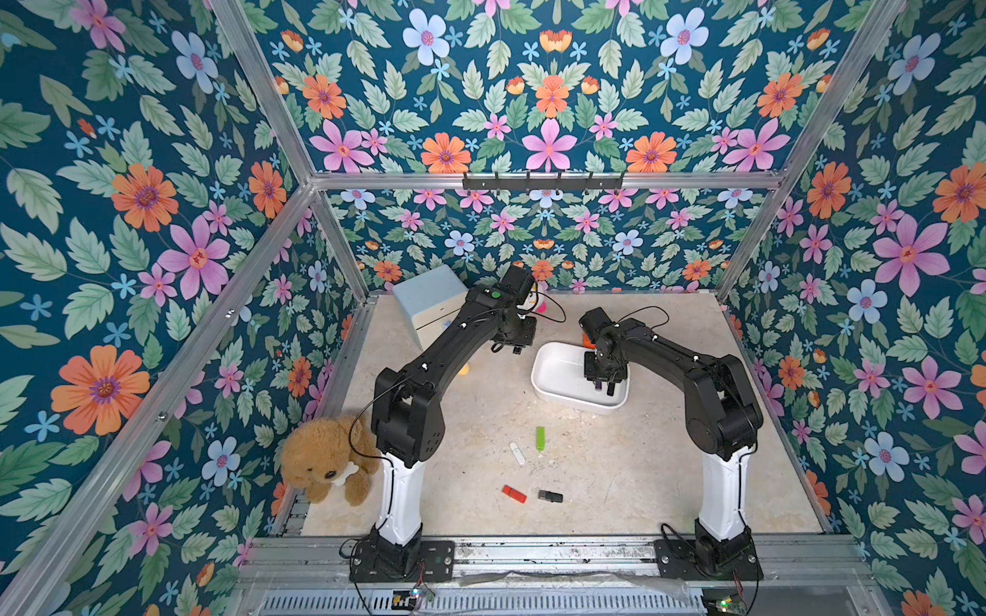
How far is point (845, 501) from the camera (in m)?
0.803
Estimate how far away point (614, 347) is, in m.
0.744
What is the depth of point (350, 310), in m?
1.235
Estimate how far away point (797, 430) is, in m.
0.938
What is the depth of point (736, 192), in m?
1.003
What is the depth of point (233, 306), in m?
0.686
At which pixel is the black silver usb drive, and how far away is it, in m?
(546, 495), 0.833 m
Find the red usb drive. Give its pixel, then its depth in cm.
(517, 496), 83.5 cm
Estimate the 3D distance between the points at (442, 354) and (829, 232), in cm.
88.8
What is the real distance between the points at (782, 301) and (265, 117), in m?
1.311
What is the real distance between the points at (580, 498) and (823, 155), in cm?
94.8
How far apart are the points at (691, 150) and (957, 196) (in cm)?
47.5
